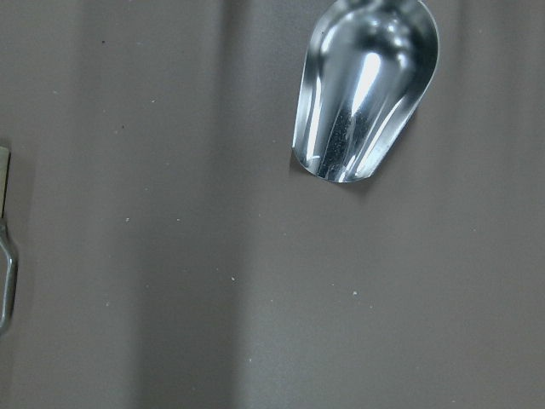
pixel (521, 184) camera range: 331 mm
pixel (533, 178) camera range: 331 mm
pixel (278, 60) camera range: 338 mm
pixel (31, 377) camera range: 336 mm
